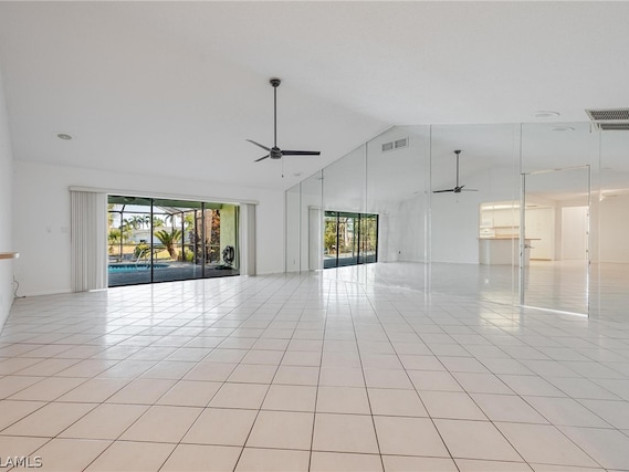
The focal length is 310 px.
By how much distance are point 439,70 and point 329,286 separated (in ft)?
16.9

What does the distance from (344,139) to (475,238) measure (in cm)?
429

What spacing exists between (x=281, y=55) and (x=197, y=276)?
782 centimetres

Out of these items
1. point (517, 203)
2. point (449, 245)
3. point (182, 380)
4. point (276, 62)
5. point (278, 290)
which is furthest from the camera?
point (449, 245)

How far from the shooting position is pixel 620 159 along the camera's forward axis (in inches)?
212

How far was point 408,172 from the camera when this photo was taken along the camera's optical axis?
7.80m

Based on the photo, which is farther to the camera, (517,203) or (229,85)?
(517,203)

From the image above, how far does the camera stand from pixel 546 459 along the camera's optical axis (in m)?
1.71

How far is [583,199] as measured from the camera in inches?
226

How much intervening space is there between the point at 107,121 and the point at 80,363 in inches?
157

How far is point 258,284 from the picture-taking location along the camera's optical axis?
783 centimetres

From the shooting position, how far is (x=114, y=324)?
172 inches

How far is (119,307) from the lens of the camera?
5.36m

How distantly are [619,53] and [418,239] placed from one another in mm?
5008

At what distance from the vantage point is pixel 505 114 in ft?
16.6

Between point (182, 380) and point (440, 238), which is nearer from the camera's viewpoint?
point (182, 380)

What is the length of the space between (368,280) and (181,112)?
18.7 feet

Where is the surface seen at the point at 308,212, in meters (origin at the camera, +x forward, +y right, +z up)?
(10.35, -0.18, 0.77)

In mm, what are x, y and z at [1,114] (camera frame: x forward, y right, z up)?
(4243, -4238, 1647)

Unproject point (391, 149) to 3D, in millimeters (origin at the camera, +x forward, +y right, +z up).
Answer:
(7515, 1881, 2092)

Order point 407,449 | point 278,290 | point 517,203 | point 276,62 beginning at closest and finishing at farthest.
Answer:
point 407,449 → point 276,62 → point 517,203 → point 278,290

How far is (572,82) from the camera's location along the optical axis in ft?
12.3

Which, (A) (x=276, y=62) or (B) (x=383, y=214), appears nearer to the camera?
(A) (x=276, y=62)
